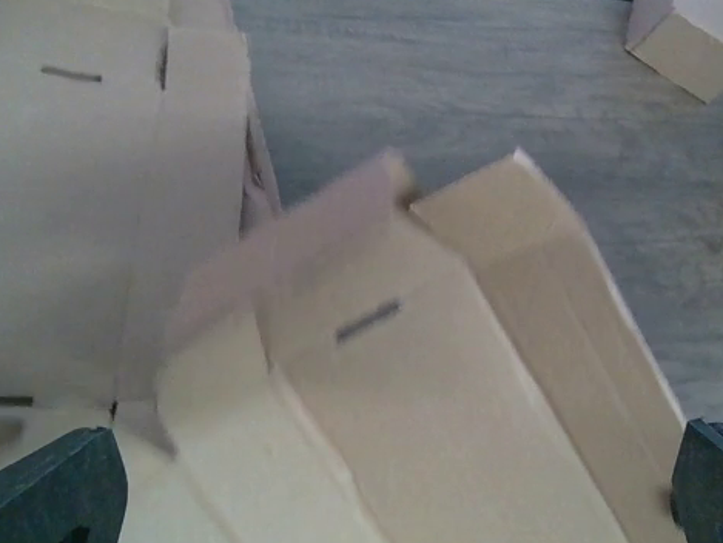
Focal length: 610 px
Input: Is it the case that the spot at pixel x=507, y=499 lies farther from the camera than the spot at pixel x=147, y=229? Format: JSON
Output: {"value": false}
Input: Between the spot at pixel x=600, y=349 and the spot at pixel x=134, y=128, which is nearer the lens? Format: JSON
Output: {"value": "spot at pixel x=600, y=349"}
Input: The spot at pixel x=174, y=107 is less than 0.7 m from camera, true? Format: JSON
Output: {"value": true}
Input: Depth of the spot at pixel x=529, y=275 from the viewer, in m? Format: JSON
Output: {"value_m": 0.222}
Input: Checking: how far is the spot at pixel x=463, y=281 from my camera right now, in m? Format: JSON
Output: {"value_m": 0.231}
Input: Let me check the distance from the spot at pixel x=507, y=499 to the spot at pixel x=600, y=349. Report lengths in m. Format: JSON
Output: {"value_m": 0.077}
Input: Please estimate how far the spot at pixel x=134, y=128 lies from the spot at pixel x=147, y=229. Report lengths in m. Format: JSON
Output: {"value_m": 0.062}
